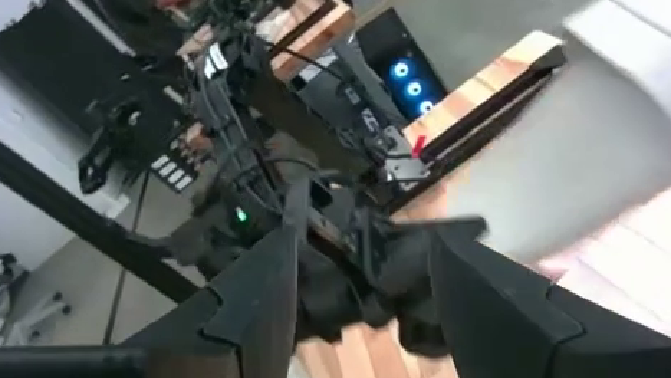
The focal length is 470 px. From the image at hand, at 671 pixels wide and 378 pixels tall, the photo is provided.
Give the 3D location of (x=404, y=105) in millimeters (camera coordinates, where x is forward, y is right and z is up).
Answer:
(2148, 317, 386)

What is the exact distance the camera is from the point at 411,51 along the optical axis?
2.046 m

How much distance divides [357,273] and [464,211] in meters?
0.081

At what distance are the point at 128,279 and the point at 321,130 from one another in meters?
3.020

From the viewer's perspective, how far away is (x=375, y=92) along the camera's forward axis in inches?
72.85

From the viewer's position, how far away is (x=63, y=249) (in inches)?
175.26

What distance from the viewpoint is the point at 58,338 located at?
129.00 inches

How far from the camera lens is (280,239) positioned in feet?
0.301

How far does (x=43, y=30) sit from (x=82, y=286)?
2004 mm

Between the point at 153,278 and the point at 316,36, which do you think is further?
the point at 316,36

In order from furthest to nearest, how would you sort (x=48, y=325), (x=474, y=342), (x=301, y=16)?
(x=48, y=325) → (x=301, y=16) → (x=474, y=342)

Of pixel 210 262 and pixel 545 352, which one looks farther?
pixel 210 262

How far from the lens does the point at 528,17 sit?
94.23 inches

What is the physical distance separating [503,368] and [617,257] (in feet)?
1.357

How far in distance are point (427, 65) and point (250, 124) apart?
1.819 m

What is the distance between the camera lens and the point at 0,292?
331.3 cm

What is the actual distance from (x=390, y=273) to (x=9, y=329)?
429.1 cm

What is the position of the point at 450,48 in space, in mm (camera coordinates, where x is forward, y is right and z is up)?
(2654, 660, 811)

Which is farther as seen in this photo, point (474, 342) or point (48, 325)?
point (48, 325)

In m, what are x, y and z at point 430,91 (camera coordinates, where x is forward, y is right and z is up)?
(2.124, 0.433, 0.448)

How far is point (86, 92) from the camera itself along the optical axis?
3706mm

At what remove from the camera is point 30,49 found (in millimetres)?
3522

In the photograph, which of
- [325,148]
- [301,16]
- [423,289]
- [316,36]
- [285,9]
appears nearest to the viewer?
[423,289]
